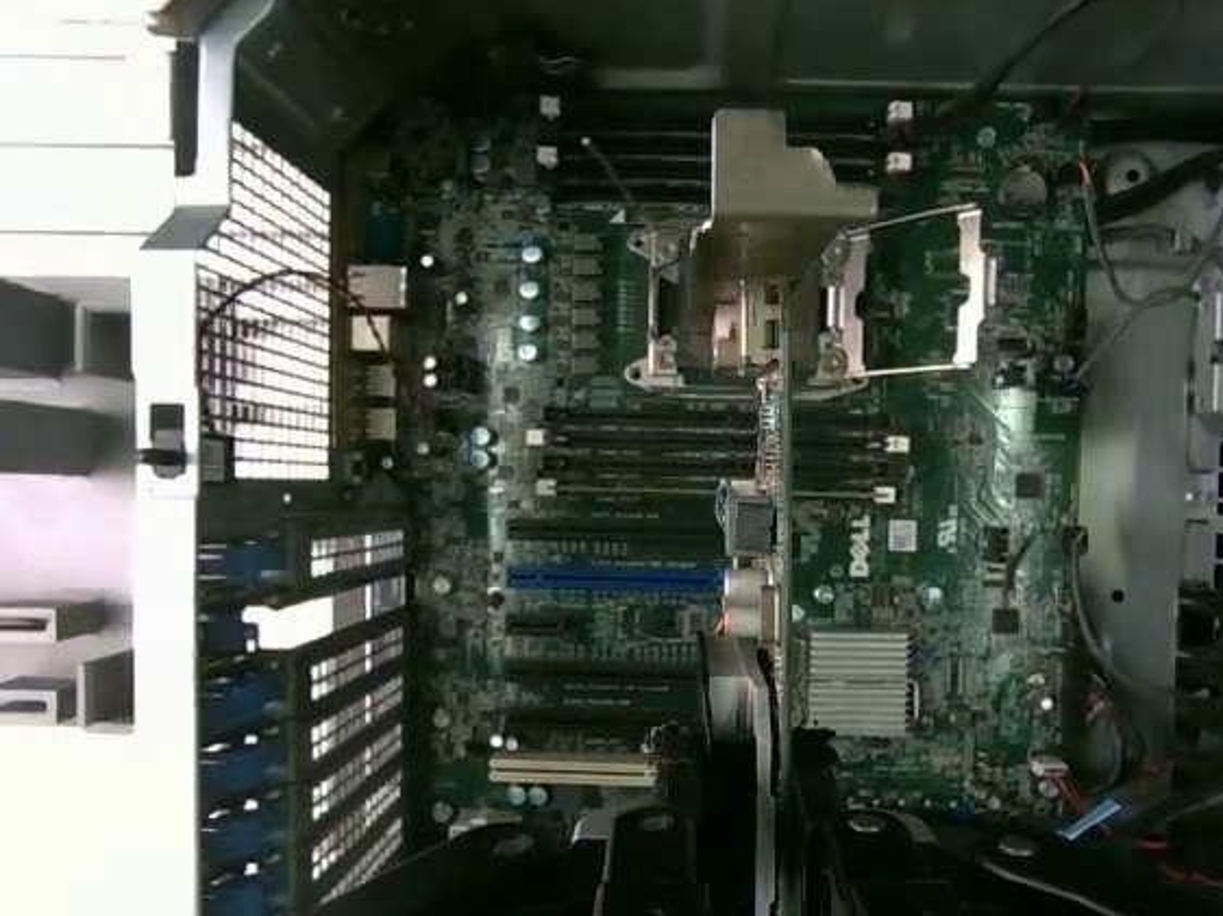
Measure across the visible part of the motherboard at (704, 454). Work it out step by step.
Real size ~ 30.0 cm
Opposite edges: (370, 465), (1077, 442)
Size in pixels = sqrt((1077 - 370)**2 + (465 - 442)**2) = 707 px
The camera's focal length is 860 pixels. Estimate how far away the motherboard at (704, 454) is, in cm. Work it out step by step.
Distance from the camera = focal length * real size / size in pixels = 860 * 30.0 / 707 = 36.5 cm
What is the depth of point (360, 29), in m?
0.29
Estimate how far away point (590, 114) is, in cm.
36.3
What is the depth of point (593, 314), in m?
0.36
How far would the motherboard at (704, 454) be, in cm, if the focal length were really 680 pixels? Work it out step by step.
Distance from the camera = focal length * real size / size in pixels = 680 * 30.0 / 707 = 28.9 cm
